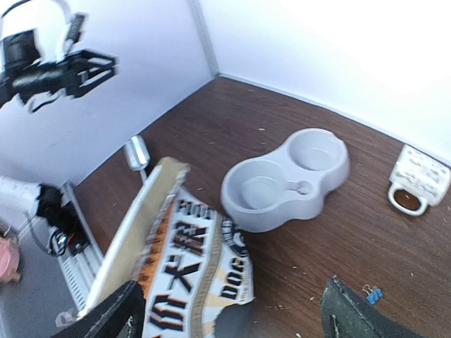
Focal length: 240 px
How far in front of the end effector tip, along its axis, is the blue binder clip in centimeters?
Approximately 14.2 cm

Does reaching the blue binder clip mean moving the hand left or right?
Right

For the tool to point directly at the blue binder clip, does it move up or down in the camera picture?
Down

